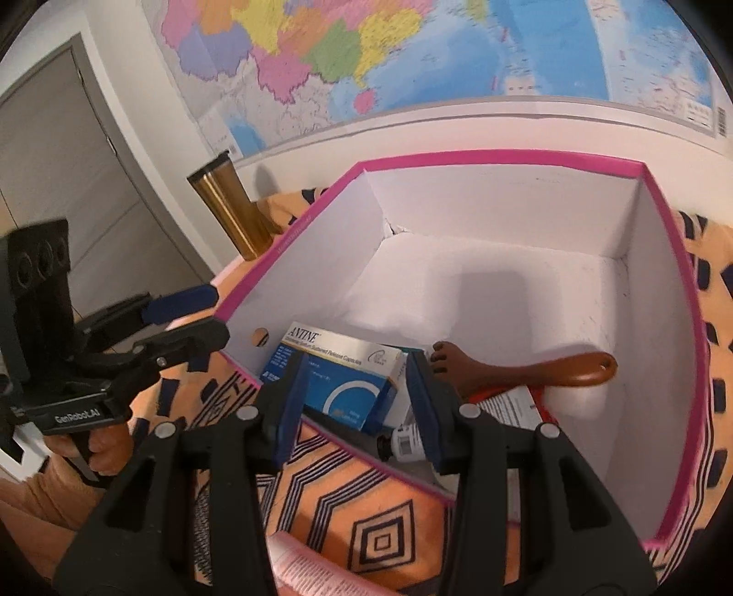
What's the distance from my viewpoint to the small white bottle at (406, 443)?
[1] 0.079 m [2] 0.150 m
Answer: 2
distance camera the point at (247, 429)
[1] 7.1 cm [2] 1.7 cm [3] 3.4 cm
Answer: 1
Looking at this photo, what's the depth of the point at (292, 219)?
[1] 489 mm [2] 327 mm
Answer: 1
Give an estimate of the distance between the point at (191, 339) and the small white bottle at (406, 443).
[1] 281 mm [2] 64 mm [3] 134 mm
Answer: 3
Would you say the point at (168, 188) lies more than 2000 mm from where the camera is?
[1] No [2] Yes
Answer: 1
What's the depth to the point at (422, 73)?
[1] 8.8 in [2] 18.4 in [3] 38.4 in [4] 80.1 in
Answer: 1
